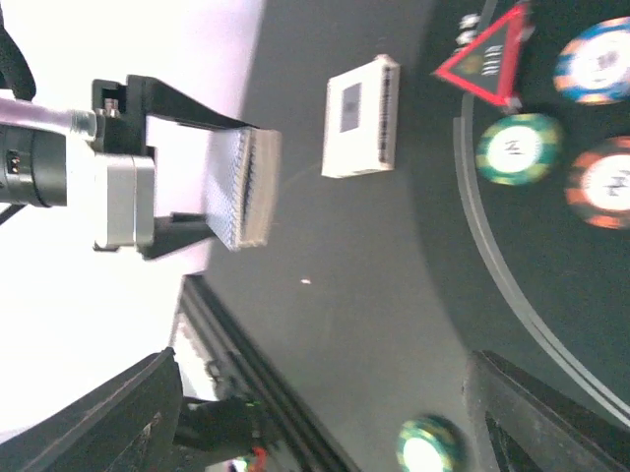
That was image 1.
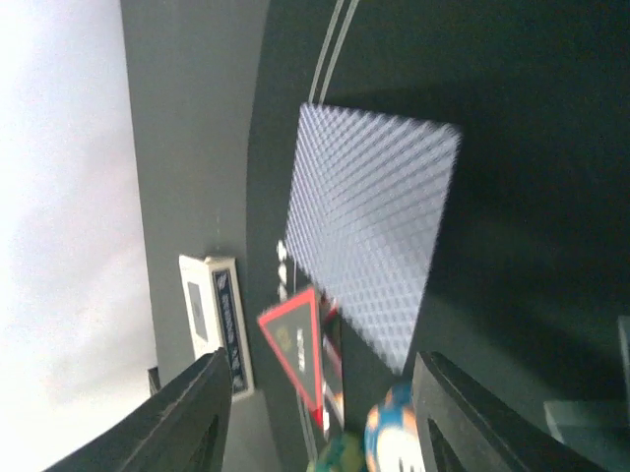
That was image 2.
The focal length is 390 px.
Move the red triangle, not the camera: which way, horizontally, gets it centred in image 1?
left
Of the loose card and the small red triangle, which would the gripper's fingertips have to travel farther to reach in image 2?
small red triangle
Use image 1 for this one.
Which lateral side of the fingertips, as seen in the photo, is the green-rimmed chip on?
right
